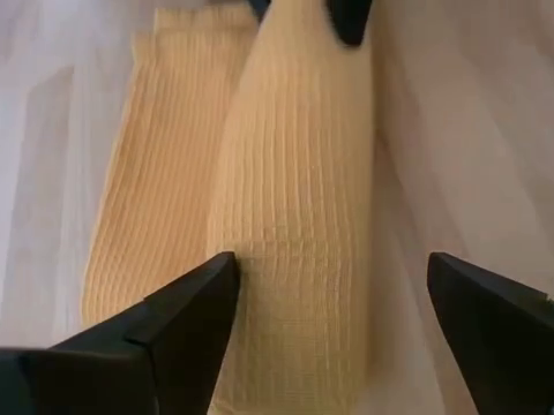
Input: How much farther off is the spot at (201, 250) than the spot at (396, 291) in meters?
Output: 0.03
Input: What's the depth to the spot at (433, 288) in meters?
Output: 0.10
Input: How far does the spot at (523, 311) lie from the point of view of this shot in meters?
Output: 0.07
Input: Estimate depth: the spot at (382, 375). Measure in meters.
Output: 0.14
